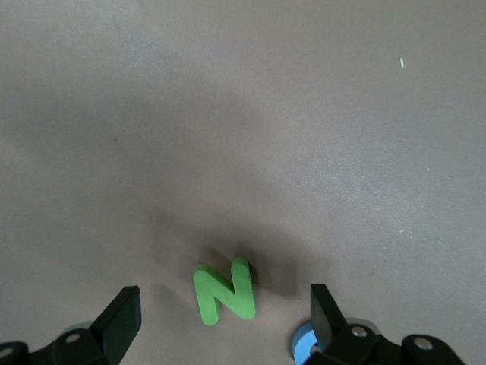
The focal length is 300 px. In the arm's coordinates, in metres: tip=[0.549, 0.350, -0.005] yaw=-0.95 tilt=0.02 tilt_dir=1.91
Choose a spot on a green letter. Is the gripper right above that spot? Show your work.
Green letter: pixel (215, 289)
Going straight down, the gripper lands at: (225, 290)
Gap right in the image ≈ -0.005 m
Gap up in the image ≈ 0.005 m
Image right, in the arm's axes = (cos(yaw), sin(yaw)) = (cos(-0.95), sin(-0.95)) = (0.582, -0.813)
Image up, in the arm's axes = (-sin(yaw), cos(yaw)) = (0.813, 0.582)
Move = gap right · image right + gap up · image up = -0.005 · (0.582, -0.813) + 0.005 · (0.813, 0.582) = (0.001, 0.007) m
Goal = tip + move = (0.549, 0.350) + (0.001, 0.007) = (0.550, 0.357) m
Length of the move = √(0.001² + 0.007²) = 0.007 m
Lined up (within 0.02 m)? 0.007 < 0.02, so yes
